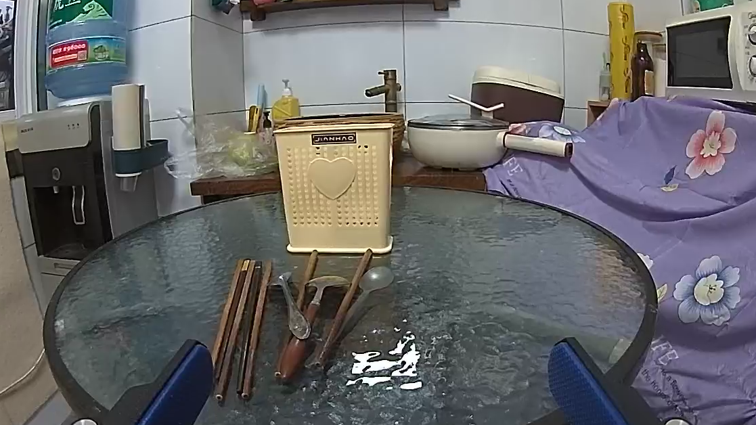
Would the cream perforated holder make it through a 3.3 inches-wide passage?
A) No B) Yes
Answer: A
Measure the cream perforated holder at (336, 170) to the dark brown chopstick at (325, 350), straight line.
A) 6 inches B) 3 inches C) 10 inches D) 4 inches
Answer: C
